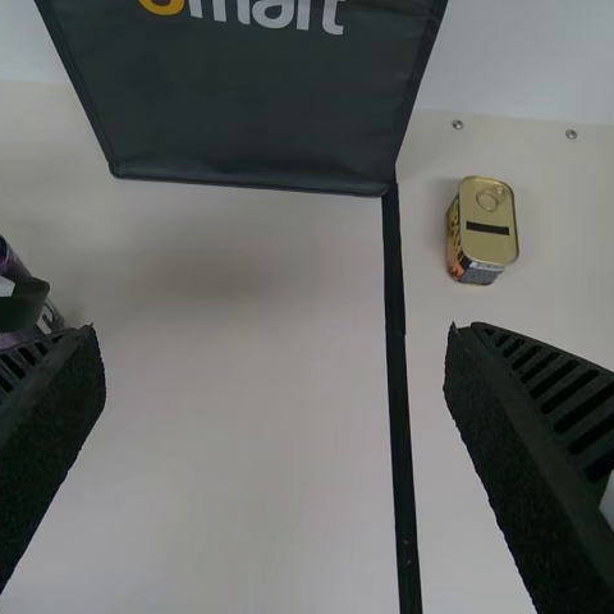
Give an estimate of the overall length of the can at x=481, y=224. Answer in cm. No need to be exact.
11 centimeters
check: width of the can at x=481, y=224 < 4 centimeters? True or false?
false
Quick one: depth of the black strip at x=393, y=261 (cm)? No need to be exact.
51 centimeters
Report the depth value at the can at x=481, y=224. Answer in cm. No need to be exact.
48 centimeters
